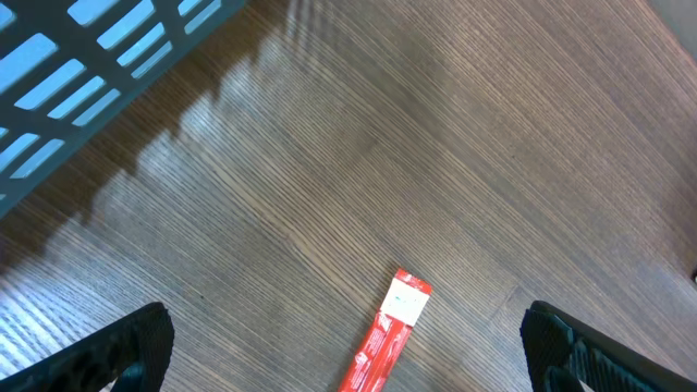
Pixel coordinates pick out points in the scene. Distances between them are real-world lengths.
Query: If I drew a straight line from the point at (x=174, y=280) to the point at (x=16, y=122), how long would it be?
Result: roughly 125 millimetres
Query: Tell me the distance from the camera to the point at (x=16, y=122).
Result: roughly 138 millimetres
Query: What is the direct line distance between the point at (x=374, y=259) and the point at (x=315, y=366)?
Result: roughly 85 millimetres
Query: distance the point at (x=564, y=207) and the point at (x=308, y=184)
Result: roughly 215 millimetres
Query: What's the camera's distance to the point at (x=174, y=280)?
Result: roughly 229 millimetres
Query: Give the depth of the point at (x=564, y=207) relative to the camera.
Result: roughly 295 millimetres
Query: the depth at the point at (x=374, y=259)?
Result: roughly 258 millimetres
Query: Quick one: depth of the point at (x=308, y=184)?
Result: roughly 250 millimetres
